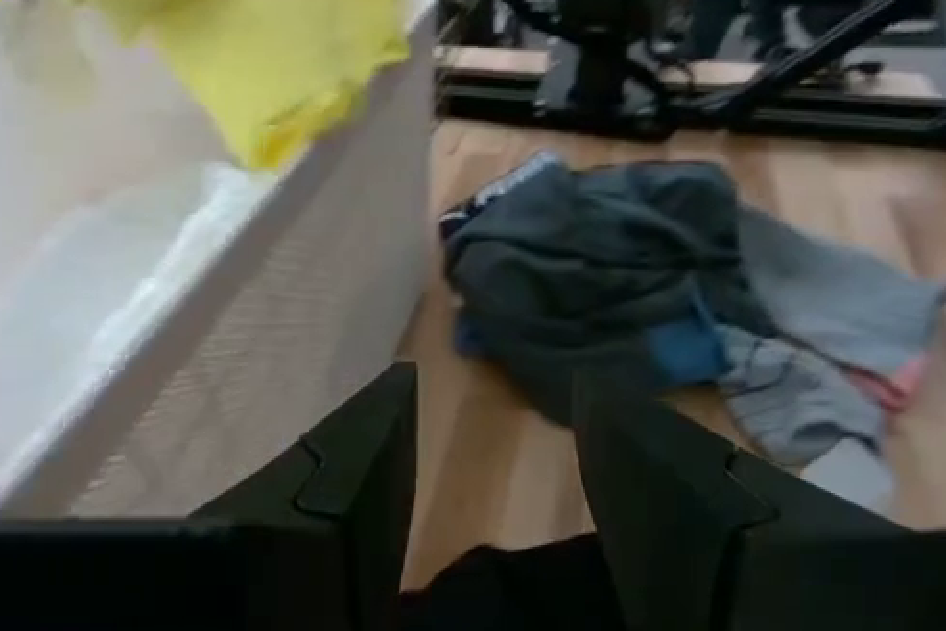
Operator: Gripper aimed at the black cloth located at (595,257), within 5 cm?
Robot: No
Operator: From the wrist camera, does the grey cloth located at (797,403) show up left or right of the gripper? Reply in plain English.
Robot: Right, no doubt.
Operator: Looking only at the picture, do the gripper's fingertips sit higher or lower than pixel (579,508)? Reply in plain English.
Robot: The gripper's fingertips are higher in the picture.
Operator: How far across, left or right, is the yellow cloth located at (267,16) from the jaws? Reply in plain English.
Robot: About 7.4 cm left, I think.
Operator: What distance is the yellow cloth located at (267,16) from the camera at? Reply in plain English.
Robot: Looks like 23.2 cm.
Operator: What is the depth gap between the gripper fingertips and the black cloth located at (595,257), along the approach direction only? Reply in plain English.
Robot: Around 28.6 cm forward.
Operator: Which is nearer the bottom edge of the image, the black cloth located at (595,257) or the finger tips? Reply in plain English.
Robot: The finger tips are closer to the bottom edge than the black cloth located at (595,257).
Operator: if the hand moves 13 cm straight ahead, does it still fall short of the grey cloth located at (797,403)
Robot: Yes
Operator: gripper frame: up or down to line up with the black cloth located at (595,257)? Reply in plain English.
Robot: Go down.
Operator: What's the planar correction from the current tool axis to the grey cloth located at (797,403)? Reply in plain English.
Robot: Move the gripper 21.0 cm right and 13.8 cm down.
